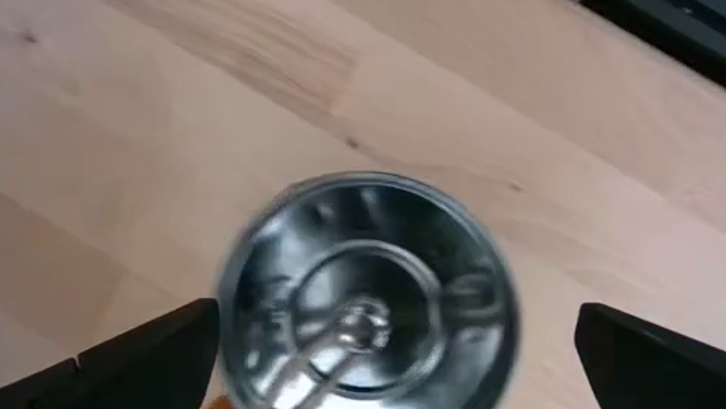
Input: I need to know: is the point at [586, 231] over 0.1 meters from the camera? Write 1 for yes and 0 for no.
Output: 1
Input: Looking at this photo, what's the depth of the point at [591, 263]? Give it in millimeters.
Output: about 206 millimeters
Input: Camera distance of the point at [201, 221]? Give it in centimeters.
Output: about 21.1 centimeters
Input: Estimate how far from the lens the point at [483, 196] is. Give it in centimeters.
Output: about 20.7 centimeters
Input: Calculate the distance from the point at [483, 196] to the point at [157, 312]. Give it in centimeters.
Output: about 14.9 centimeters
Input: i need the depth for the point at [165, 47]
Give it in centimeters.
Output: about 21.3 centimeters
